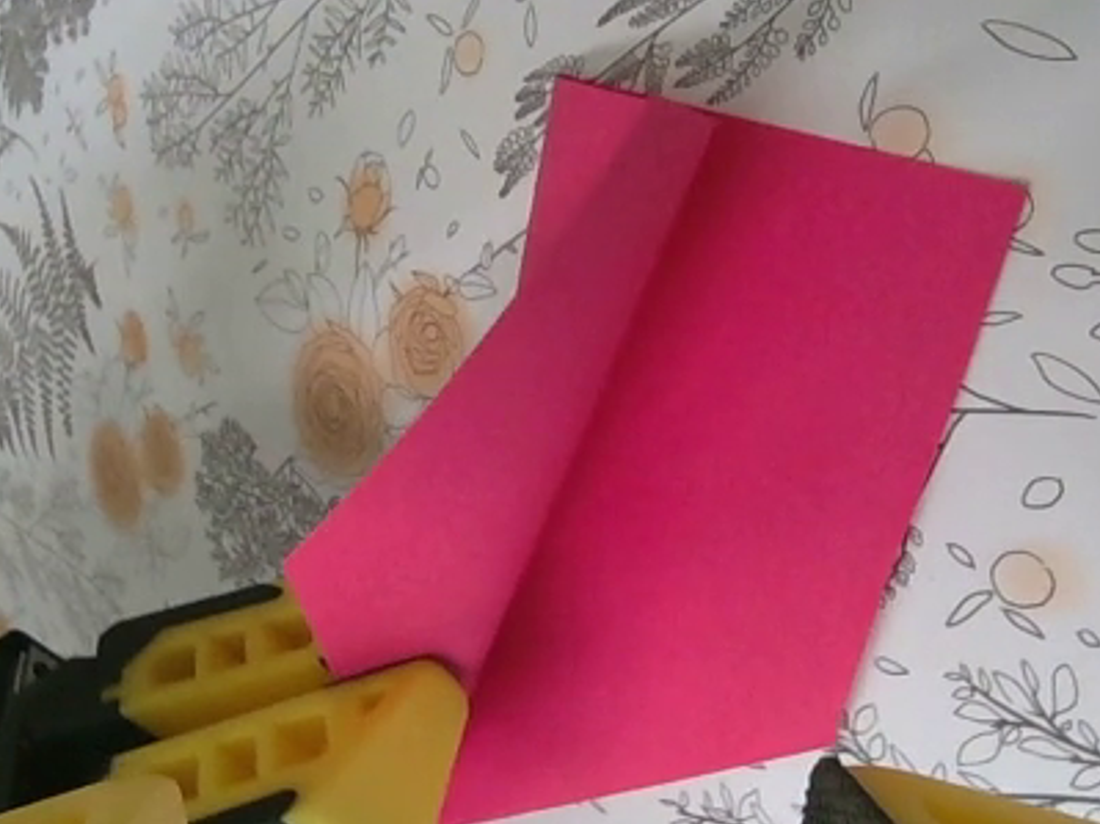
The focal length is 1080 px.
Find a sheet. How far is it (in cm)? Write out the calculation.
Pixel: (729, 442)
Edges: (437, 400), (893, 565)
Size in pixels = sqrt((893 - 437)^2 + (565 - 400)^2) = 485 px
True size ≈ 8.0 cm
Depth = focal length * true size / size in pixels = 1080 * 8.0 / 485 = 17.8 cm
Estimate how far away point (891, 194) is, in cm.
16.5
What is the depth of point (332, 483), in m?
0.290
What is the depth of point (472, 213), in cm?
23.5
